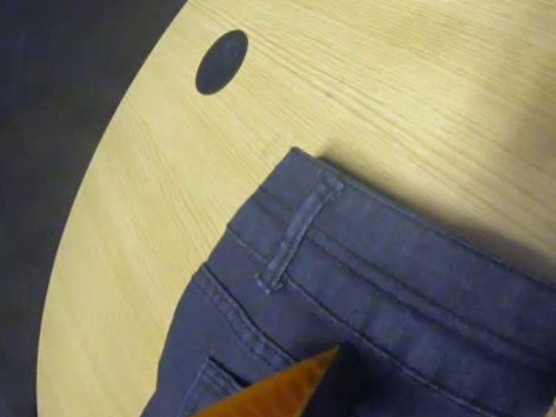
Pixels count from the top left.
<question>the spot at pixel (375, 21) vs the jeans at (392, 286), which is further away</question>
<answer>The spot at pixel (375, 21)</answer>
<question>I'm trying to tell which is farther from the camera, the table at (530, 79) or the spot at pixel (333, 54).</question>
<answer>The spot at pixel (333, 54)</answer>
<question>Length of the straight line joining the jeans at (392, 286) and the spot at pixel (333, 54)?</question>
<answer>Roughly 0.143 metres</answer>
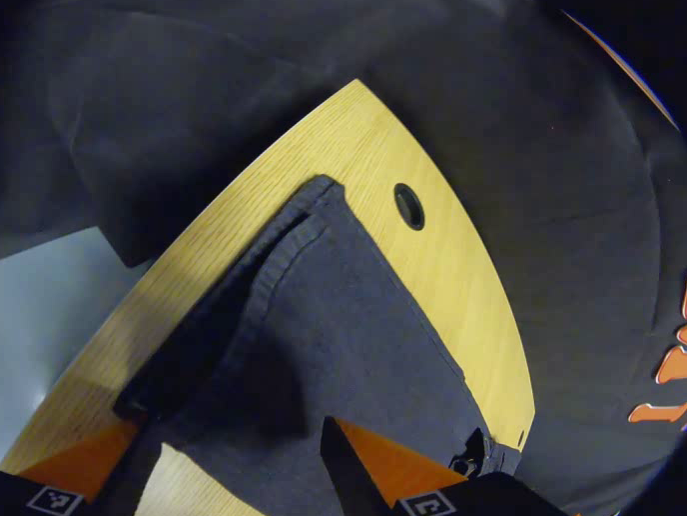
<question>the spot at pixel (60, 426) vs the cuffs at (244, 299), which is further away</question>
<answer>The cuffs at (244, 299)</answer>
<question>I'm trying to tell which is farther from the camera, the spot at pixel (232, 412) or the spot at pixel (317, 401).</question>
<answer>The spot at pixel (317, 401)</answer>
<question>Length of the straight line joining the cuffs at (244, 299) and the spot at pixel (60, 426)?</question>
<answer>Roughly 0.119 metres</answer>
